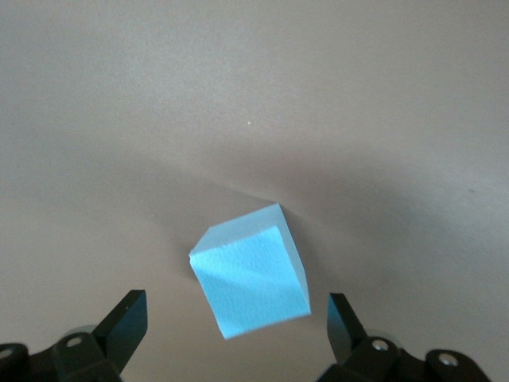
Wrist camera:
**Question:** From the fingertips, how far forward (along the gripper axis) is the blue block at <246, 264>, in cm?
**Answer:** 1.2cm

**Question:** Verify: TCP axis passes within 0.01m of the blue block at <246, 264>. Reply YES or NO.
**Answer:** NO

